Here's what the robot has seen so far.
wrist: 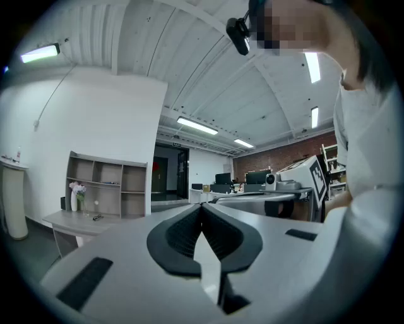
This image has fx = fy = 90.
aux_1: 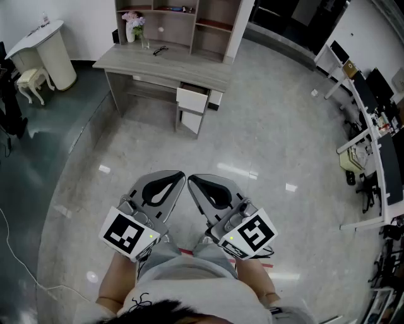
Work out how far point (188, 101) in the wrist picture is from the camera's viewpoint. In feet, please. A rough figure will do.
7 ft
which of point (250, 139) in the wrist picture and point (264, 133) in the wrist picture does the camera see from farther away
point (250, 139) in the wrist picture
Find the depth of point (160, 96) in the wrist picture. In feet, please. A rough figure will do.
4 ft
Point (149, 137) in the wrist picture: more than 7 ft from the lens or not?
no
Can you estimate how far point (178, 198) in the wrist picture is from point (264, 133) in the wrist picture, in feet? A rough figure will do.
16 ft
